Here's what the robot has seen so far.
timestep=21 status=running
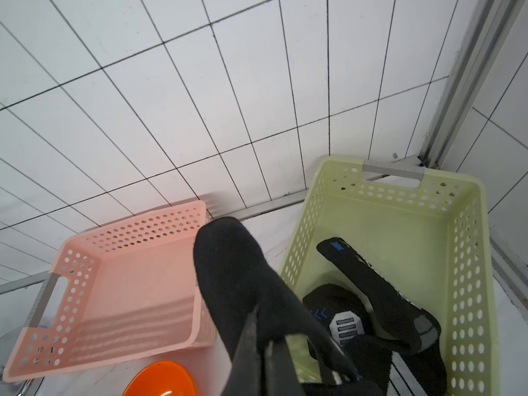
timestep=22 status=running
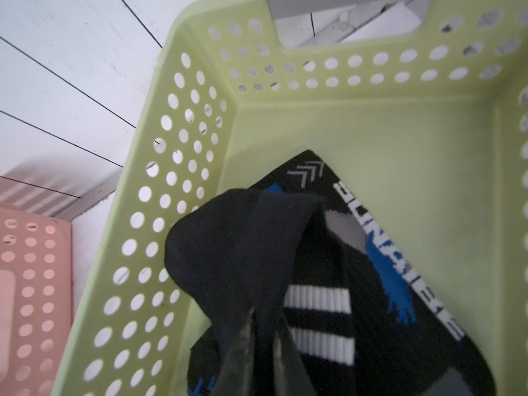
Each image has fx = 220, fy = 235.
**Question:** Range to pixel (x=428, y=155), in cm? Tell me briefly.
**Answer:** Depth: 14.7 centimetres.

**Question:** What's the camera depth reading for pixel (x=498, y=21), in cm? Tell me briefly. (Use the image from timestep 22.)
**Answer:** About 10.5 centimetres.

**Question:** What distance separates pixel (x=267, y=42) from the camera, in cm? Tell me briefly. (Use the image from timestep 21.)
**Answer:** 26.9 centimetres or so.

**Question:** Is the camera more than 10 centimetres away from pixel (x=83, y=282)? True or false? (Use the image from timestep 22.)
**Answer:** true

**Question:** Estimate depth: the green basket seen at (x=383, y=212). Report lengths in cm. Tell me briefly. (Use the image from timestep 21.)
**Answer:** Around 38.1 centimetres.

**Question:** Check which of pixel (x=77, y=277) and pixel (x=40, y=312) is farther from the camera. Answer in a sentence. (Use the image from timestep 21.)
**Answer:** Pixel (x=77, y=277) is more distant.

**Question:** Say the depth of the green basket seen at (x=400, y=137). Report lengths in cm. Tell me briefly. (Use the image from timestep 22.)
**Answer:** Close to 15.6 centimetres.

